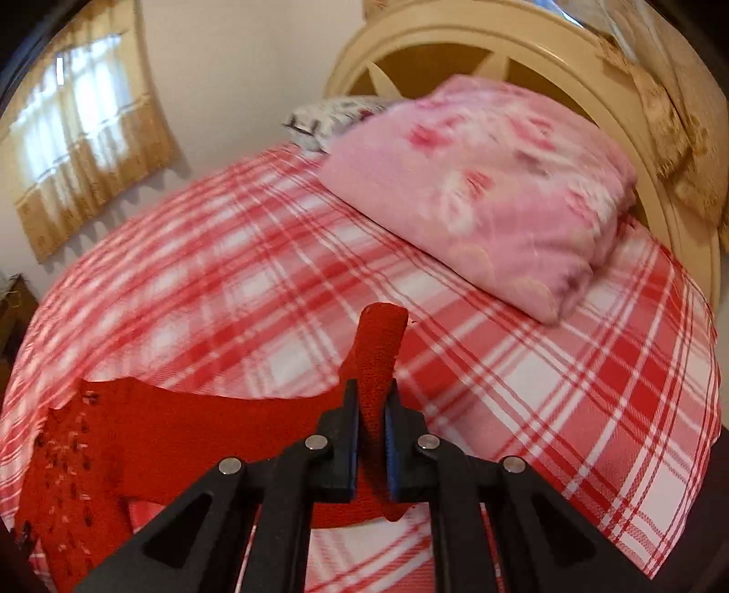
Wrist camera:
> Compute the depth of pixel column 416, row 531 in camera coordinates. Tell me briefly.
Maybe 13.5 cm.
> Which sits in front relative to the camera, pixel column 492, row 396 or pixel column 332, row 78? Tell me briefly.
The nearer one is pixel column 492, row 396.
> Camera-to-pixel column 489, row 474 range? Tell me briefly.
It's 6.7 cm away.
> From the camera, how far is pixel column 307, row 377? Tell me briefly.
About 25.4 cm from the camera.
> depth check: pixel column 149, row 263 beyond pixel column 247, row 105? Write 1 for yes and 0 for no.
0
